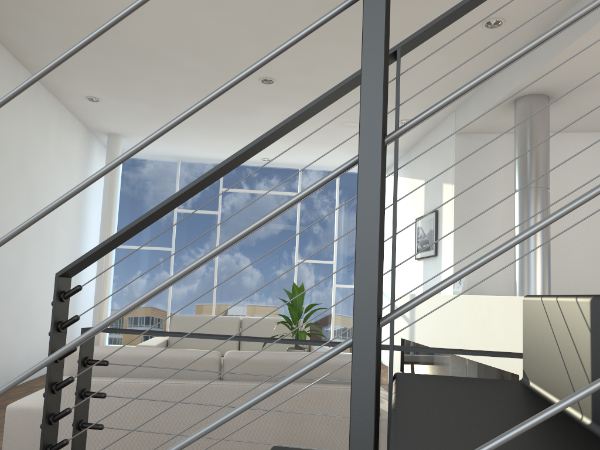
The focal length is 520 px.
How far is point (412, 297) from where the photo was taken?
4295 mm

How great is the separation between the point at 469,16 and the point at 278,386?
3178mm

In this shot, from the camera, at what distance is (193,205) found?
657 centimetres

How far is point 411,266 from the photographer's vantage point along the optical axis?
5.37 metres

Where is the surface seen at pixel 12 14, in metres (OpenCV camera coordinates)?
(-1.73, -1.35, 3.12)

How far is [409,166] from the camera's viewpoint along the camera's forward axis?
5.64m

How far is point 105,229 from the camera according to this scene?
5407 millimetres

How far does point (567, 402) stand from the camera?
0.17 meters

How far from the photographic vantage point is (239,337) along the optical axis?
118 centimetres

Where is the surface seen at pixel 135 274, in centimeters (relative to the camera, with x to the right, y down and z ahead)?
(-204, 44, 642)

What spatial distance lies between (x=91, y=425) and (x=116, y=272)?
219 inches

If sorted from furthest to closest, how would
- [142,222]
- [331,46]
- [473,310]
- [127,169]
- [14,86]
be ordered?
[127,169] → [14,86] → [331,46] → [473,310] → [142,222]

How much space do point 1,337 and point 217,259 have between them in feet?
9.87

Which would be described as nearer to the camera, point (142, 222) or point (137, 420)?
point (142, 222)

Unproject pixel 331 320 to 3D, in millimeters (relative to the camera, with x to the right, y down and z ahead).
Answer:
(398, 1045, 6601)

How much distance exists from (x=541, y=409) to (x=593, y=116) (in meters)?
3.76

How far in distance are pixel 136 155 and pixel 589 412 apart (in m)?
6.34

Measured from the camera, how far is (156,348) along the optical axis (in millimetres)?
2110

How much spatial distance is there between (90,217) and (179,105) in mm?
1876

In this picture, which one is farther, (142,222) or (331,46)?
(331,46)

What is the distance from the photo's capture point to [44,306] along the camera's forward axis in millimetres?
4497

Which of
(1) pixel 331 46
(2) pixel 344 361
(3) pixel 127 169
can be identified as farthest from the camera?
(3) pixel 127 169

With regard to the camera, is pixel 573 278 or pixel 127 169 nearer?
pixel 573 278
